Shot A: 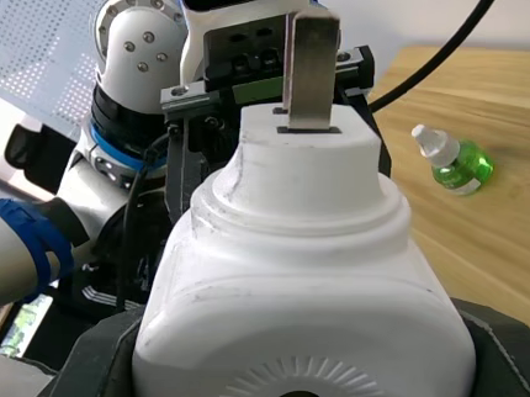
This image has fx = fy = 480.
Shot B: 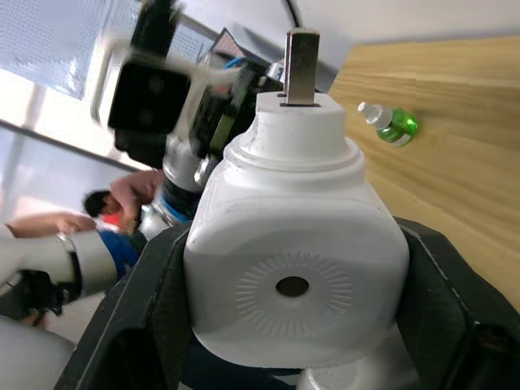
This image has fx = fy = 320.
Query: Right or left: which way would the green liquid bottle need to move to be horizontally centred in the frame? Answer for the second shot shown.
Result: left
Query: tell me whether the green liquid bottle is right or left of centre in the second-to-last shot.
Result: right
